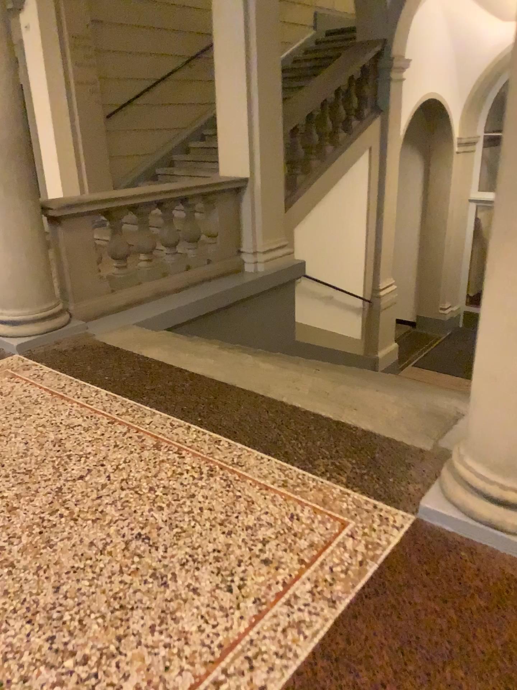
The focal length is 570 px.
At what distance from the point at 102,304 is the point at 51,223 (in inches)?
28.3

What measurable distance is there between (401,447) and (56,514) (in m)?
1.48

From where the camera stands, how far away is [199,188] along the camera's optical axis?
189 inches

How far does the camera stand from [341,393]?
3074 mm

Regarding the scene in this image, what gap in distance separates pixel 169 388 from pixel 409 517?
1565 mm

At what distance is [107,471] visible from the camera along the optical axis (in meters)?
2.45

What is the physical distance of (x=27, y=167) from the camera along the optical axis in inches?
145

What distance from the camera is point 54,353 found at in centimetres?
372

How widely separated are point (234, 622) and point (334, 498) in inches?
26.8

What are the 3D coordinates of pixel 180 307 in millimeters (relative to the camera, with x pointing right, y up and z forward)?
(-634, 248, 4699)

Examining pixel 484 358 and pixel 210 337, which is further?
pixel 210 337

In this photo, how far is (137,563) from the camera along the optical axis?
194 centimetres

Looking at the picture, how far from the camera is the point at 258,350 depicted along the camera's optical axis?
4312mm

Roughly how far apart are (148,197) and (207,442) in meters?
2.51

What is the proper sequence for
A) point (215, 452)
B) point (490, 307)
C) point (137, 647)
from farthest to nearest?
1. point (215, 452)
2. point (490, 307)
3. point (137, 647)

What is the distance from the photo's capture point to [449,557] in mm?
1922

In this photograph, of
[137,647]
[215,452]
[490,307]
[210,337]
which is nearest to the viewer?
[137,647]

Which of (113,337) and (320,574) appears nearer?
(320,574)

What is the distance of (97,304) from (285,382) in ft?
6.08

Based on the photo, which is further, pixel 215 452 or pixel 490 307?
pixel 215 452

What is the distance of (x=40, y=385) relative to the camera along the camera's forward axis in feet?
10.7

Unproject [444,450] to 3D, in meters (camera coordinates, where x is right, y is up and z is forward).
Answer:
(0.82, -0.50, 2.51)

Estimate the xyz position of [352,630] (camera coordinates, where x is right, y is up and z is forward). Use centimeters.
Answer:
(28, -85, 165)
